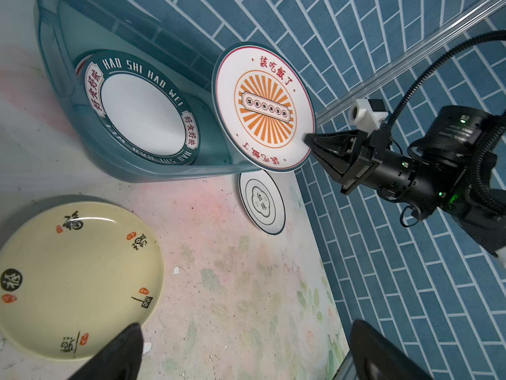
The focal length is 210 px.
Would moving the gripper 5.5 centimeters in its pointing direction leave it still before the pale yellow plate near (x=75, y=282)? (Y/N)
Y
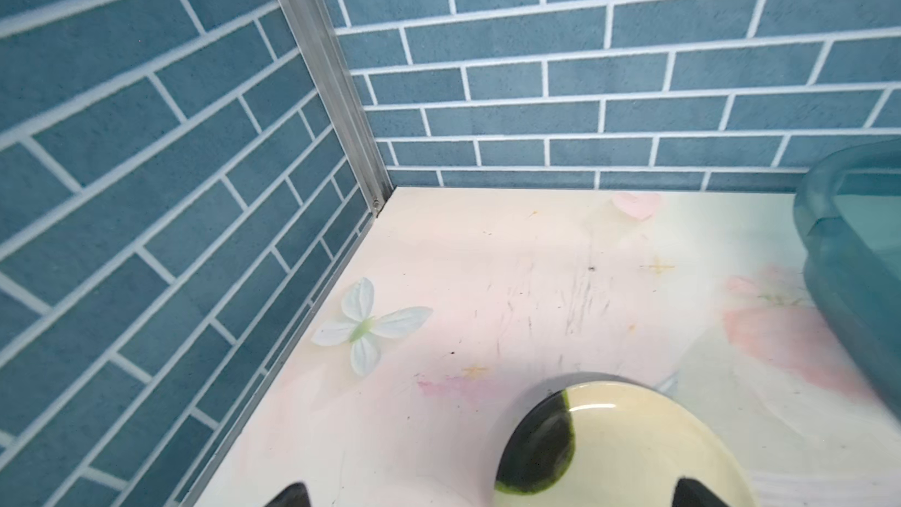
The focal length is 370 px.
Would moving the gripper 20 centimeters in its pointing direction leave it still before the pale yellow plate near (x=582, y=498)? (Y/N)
N
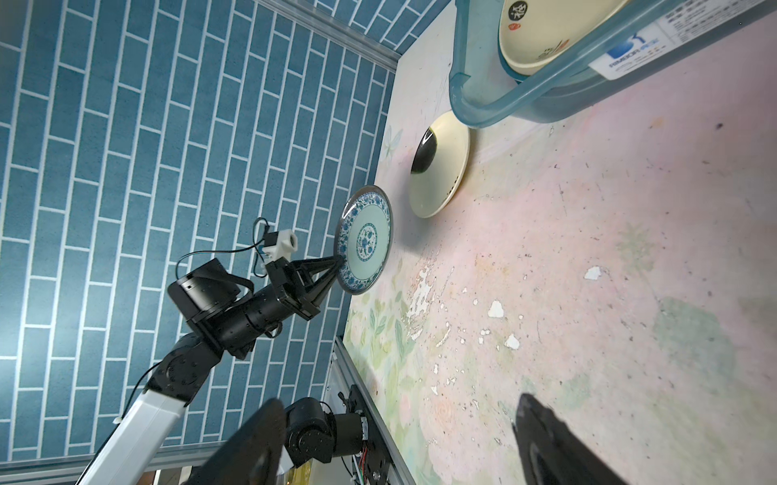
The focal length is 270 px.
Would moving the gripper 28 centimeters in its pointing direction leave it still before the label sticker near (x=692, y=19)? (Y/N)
N
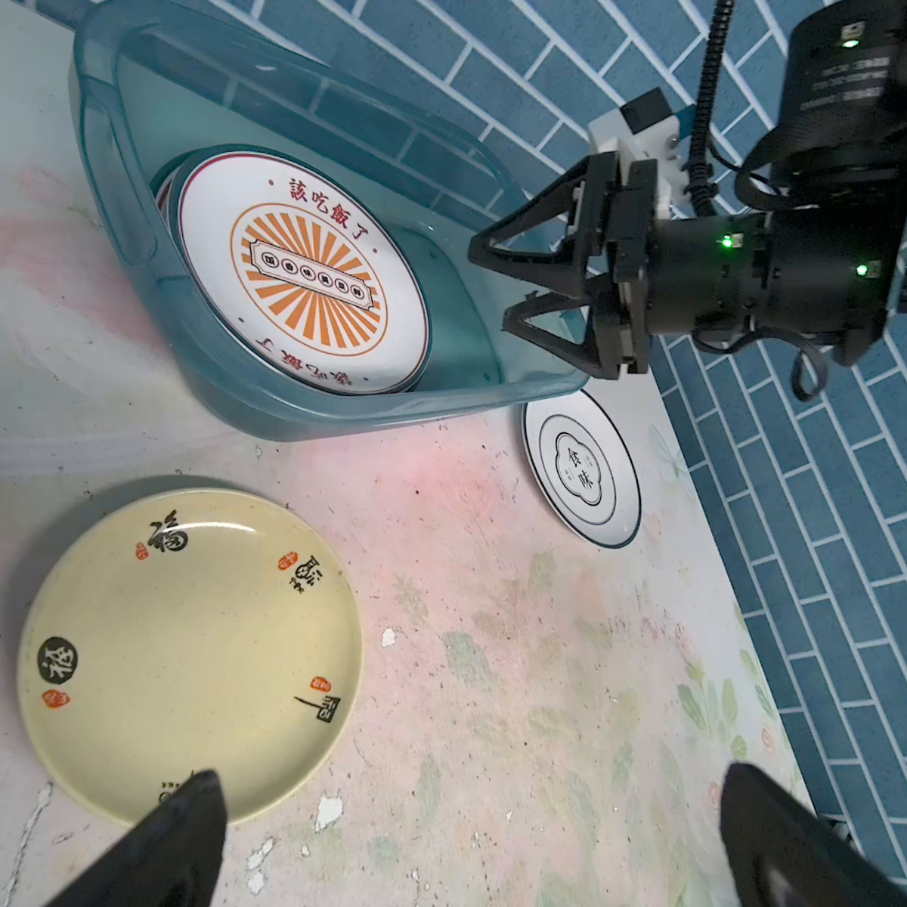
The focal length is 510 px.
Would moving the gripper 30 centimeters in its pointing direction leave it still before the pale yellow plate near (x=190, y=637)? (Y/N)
N
